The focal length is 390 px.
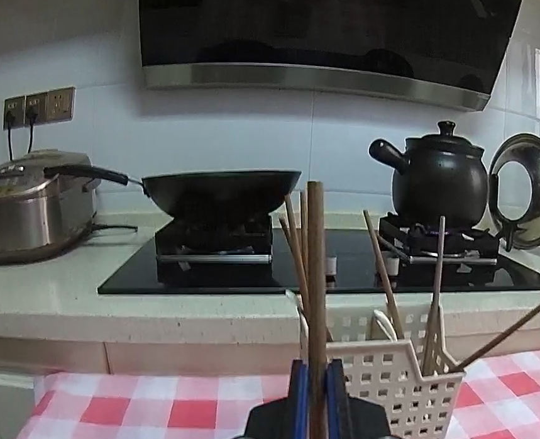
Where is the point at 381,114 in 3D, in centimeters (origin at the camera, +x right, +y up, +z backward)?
(29.9, 30.0, -102.4)

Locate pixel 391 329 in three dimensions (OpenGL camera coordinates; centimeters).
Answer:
(11.7, -10.6, -35.1)

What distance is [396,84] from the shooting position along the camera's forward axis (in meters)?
0.917

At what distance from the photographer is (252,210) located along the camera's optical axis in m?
0.693

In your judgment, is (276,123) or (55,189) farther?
(276,123)

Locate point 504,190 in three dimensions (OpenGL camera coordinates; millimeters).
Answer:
(627, 99, -916)

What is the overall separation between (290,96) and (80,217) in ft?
1.983

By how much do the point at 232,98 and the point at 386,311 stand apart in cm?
78.9

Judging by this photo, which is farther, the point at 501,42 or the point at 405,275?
the point at 501,42

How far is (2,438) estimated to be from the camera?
20.31 inches

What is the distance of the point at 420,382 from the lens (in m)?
0.297

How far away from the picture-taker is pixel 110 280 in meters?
0.567

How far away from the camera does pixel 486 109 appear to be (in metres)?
1.028

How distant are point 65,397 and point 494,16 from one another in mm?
1155

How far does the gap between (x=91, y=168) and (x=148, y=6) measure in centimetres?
39.9

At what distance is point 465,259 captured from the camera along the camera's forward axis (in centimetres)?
70.1

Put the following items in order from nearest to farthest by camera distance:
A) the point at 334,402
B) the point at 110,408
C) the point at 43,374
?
the point at 334,402, the point at 110,408, the point at 43,374

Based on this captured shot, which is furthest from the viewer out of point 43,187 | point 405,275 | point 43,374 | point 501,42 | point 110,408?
point 501,42

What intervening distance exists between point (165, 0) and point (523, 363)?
3.296ft

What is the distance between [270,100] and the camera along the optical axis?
3.306ft

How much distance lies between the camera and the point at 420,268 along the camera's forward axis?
66.6cm

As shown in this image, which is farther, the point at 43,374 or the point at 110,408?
the point at 43,374

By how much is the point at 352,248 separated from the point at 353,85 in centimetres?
42.5
